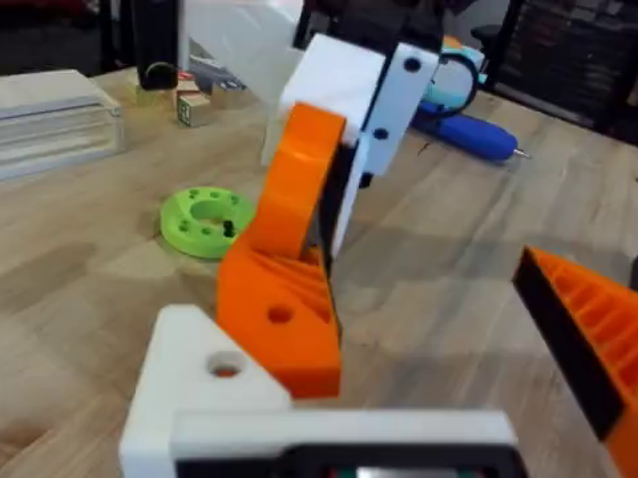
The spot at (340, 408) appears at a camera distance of 32.5 centimeters.
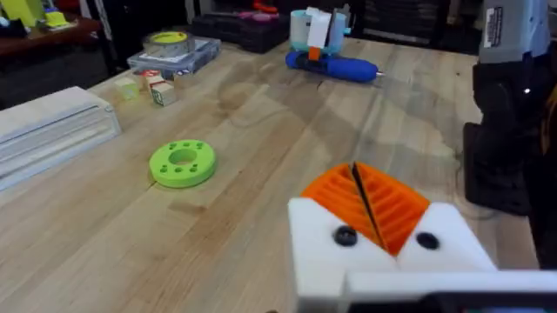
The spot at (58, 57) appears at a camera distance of 313.7 centimeters.
